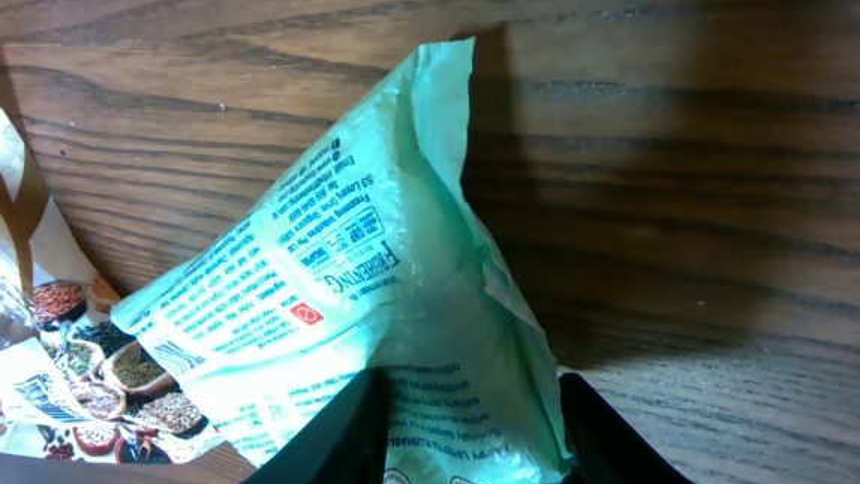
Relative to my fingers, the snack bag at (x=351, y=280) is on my left.
